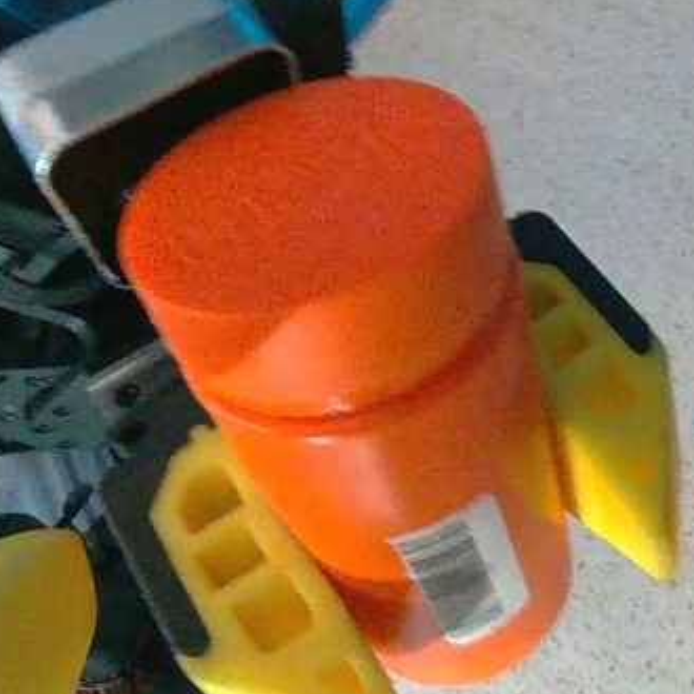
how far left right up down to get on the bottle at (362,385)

0.009 metres to the left, then 0.015 metres up

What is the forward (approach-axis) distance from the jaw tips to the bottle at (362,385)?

0.014 metres

